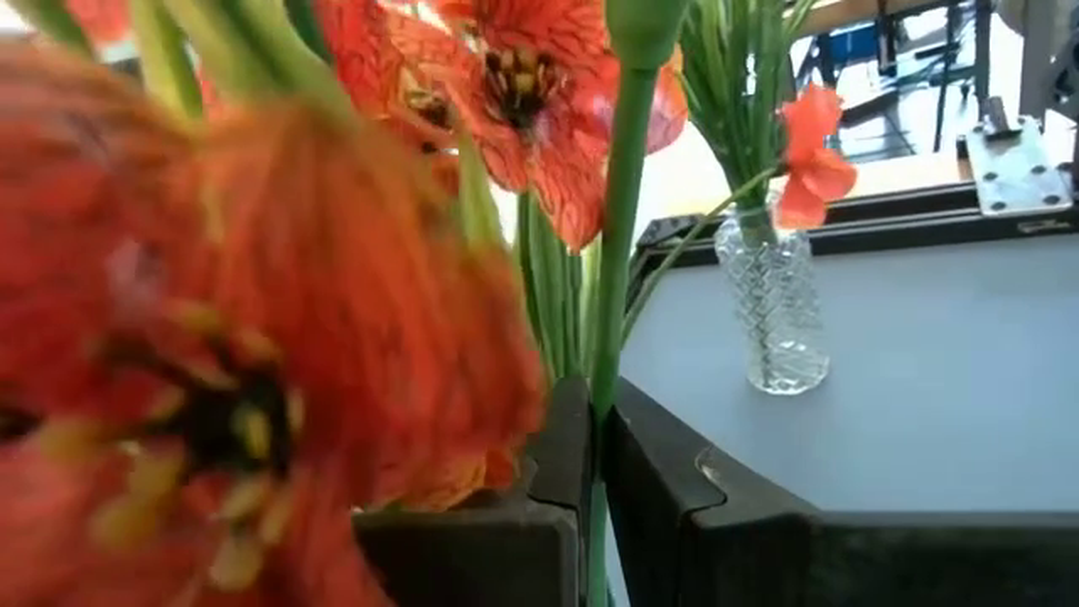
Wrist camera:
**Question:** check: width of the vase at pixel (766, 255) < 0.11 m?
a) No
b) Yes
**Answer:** b

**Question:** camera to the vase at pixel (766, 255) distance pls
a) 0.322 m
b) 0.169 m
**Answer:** a

